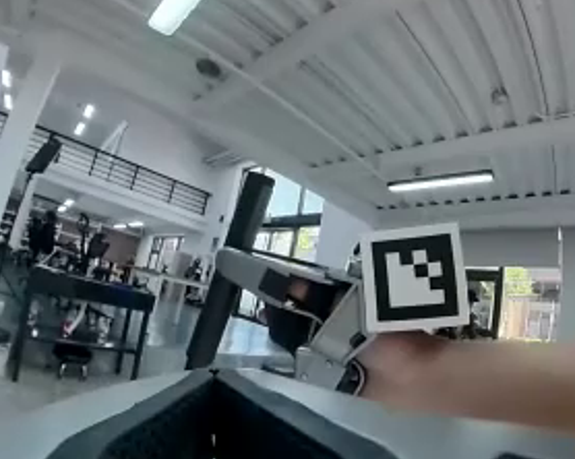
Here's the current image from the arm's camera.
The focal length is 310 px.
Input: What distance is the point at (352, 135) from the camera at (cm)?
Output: 345.3 centimeters.
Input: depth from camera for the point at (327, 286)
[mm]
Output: 230 millimeters.
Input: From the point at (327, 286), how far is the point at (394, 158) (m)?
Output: 3.761 meters.
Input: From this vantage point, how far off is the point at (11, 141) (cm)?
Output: 183.6 centimeters.
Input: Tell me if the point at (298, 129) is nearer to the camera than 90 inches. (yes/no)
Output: No.
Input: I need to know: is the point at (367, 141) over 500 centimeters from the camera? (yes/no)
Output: No.
